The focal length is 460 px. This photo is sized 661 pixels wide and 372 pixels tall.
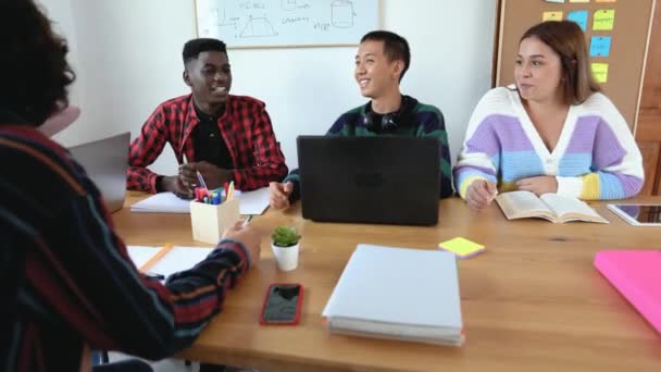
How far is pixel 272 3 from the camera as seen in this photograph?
254 centimetres

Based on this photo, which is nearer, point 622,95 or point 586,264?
point 586,264

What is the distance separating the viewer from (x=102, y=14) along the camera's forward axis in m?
2.75

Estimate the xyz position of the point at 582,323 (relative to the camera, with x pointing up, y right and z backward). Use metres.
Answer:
(-0.21, 0.38, -0.70)

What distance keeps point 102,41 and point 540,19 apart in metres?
2.46

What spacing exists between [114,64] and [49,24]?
2516mm

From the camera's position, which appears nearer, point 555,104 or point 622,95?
point 555,104

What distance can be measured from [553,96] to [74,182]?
1.59m

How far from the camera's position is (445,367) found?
60 cm

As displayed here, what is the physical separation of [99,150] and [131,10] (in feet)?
6.21

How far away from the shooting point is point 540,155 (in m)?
1.57

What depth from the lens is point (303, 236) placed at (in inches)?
42.4

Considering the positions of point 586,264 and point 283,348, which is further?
point 586,264

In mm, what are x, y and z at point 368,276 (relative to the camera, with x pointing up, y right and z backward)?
(-155, 64, -791)

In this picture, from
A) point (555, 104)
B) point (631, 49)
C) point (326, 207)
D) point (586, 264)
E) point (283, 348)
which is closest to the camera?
point (283, 348)

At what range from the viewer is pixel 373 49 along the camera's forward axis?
1754 millimetres

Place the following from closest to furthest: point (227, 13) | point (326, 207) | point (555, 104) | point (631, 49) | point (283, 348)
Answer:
point (283, 348)
point (326, 207)
point (555, 104)
point (631, 49)
point (227, 13)

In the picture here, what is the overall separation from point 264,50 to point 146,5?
0.76 metres

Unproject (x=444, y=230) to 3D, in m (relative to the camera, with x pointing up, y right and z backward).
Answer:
(-0.10, 0.27, -1.10)

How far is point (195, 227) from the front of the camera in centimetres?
107

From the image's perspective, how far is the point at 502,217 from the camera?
1.20 metres

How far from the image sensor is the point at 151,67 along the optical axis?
2.79m

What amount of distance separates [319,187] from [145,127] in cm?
103
